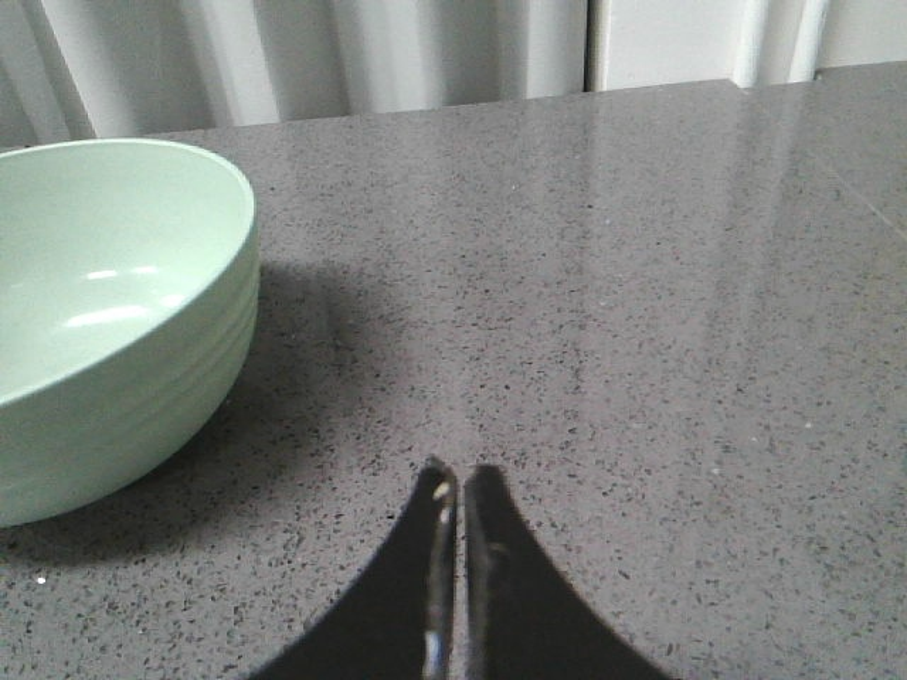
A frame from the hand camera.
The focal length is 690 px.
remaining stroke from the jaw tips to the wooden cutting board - Not found.
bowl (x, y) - (99,312)
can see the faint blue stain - No.
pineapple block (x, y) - Not in the image.
